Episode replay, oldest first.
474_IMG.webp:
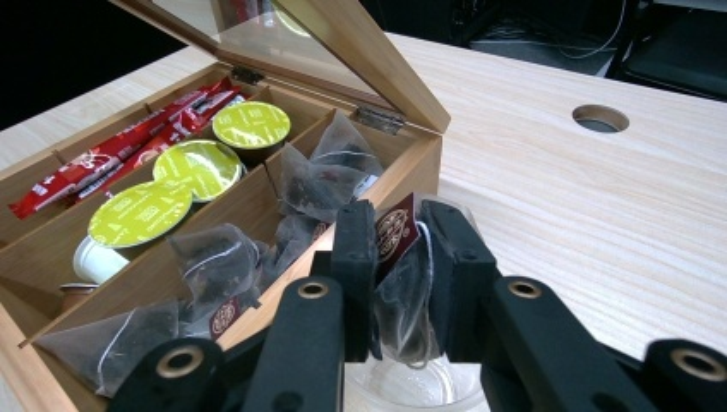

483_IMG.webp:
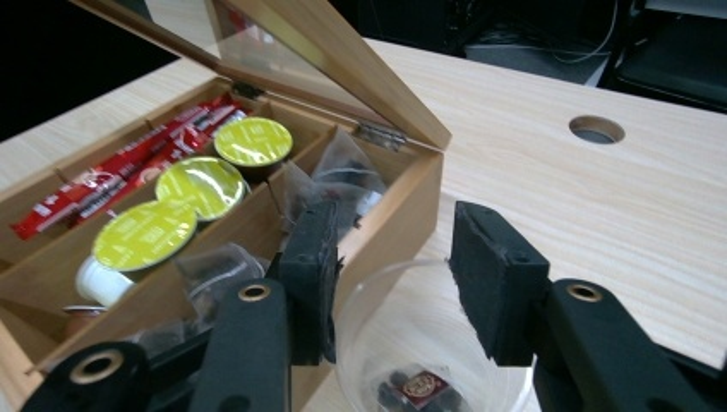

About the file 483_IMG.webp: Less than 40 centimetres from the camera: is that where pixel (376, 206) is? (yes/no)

yes

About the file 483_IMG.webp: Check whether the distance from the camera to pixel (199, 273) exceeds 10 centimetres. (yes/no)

yes

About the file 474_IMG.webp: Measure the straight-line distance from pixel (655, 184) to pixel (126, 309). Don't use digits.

thirty-eight centimetres

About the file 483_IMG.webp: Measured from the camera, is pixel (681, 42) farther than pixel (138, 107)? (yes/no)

yes

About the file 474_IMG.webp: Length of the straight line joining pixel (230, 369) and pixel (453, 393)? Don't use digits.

sixteen centimetres

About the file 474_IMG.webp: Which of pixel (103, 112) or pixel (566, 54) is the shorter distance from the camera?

pixel (103, 112)

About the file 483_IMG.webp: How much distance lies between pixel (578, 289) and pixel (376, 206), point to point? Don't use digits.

fourteen centimetres

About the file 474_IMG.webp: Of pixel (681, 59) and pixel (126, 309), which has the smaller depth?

pixel (126, 309)

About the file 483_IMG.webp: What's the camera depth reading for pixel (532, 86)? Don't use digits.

forty-four centimetres

